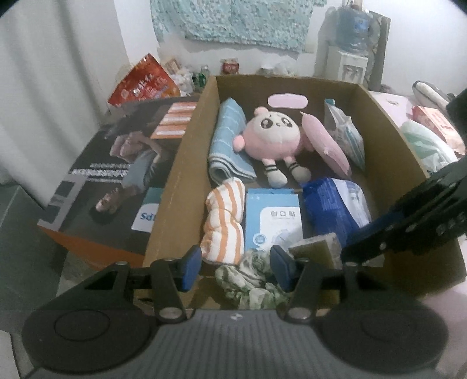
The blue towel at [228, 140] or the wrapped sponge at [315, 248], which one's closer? From the camera's viewpoint, the closer of the wrapped sponge at [315, 248] and the blue towel at [228, 140] is the wrapped sponge.
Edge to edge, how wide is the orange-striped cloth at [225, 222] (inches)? A gripper closing on the orange-striped cloth at [225, 222] needs an opening of about 1.7in.
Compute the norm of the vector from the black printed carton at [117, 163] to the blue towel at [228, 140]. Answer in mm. The segment joining the black printed carton at [117, 163] and the blue towel at [228, 140] has a length of 324mm.
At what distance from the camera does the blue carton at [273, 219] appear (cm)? The blue carton at [273, 219] sits 27.1cm from the camera.
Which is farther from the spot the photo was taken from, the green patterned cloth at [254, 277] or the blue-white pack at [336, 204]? Looking at the green patterned cloth at [254, 277] and the blue-white pack at [336, 204], the one further back is the blue-white pack.
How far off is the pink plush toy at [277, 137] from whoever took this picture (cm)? Measured from the camera, the pink plush toy at [277, 137] is 31.4cm away.
